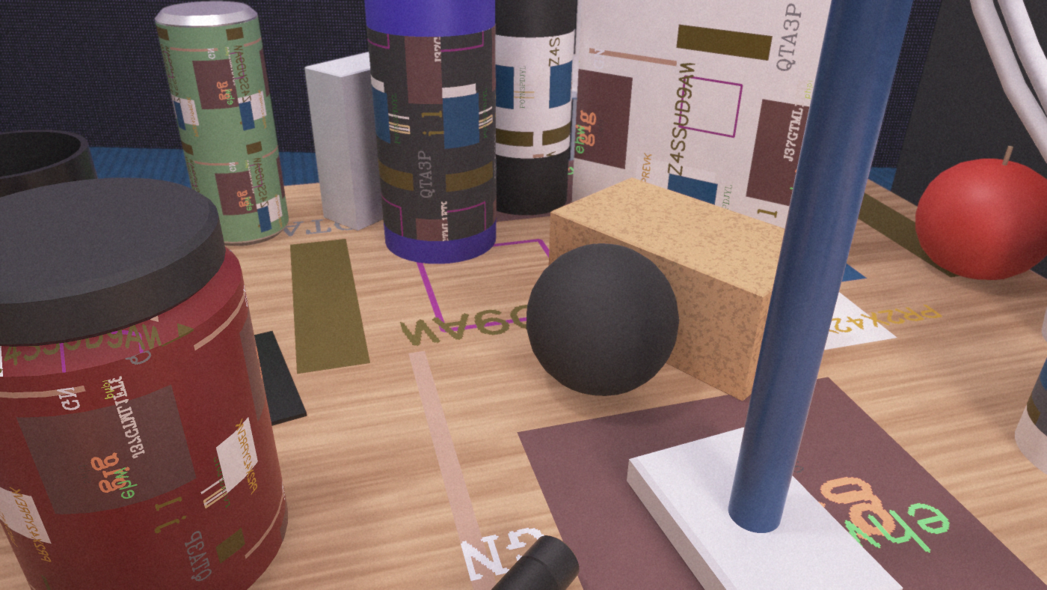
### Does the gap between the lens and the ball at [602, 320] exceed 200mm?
yep

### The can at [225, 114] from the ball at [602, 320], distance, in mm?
About 255mm.

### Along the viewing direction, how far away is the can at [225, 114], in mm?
About 425mm.

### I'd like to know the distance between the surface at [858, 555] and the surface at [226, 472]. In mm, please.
Estimated: 200mm.

